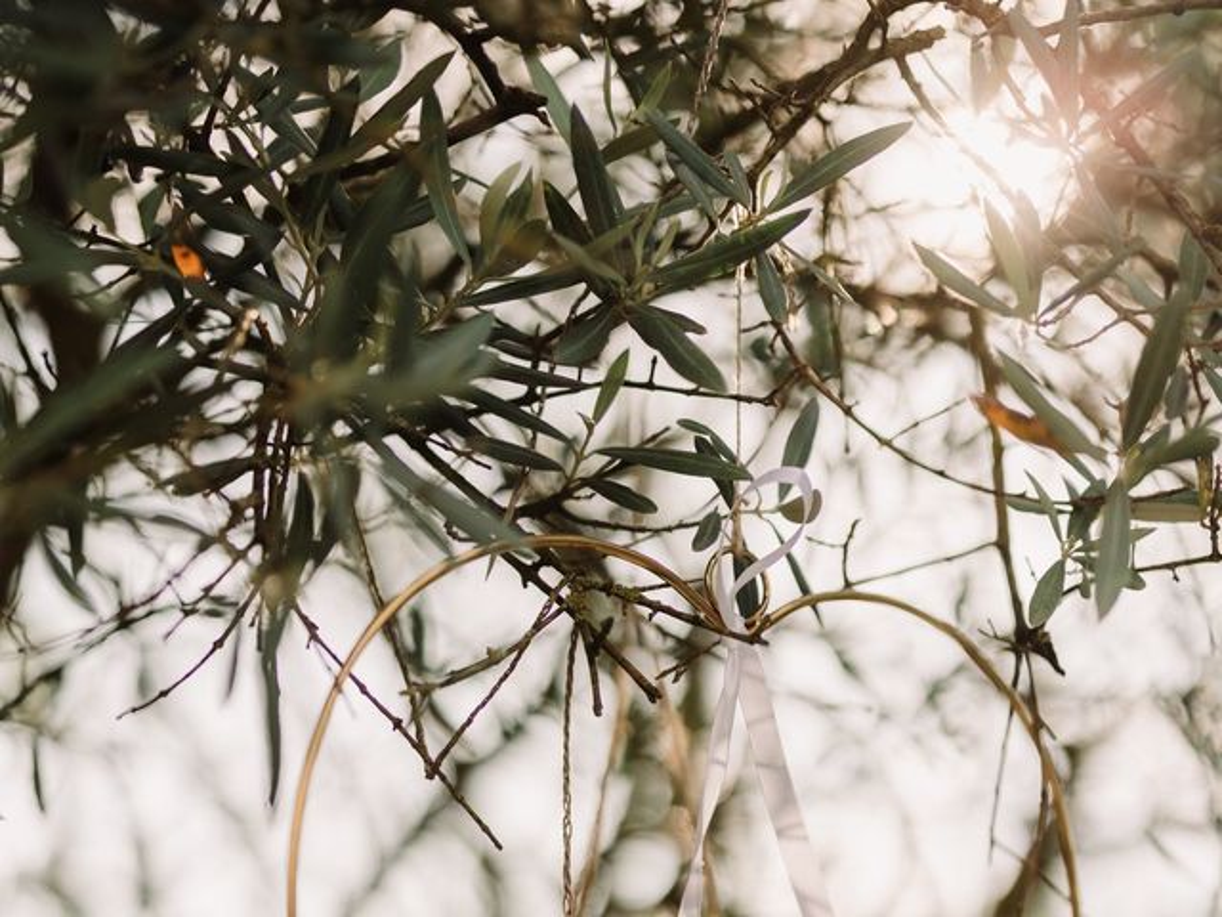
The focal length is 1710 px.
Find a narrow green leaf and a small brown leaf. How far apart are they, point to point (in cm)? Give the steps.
Narrow green leaf: pixel (442, 176), depth ≈ 45.0 cm
Small brown leaf: pixel (1018, 423), depth ≈ 50.0 cm
Gap across the image ≈ 17.6 cm
Depth gap = 50.0 - 45.0 = 5.0 cm
Distance = √(gap across the image² + depth gap²) = √(17.6² + 5.0²) = 18.3 cm
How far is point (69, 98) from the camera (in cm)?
36.9
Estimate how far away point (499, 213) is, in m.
0.45
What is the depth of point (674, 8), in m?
0.71
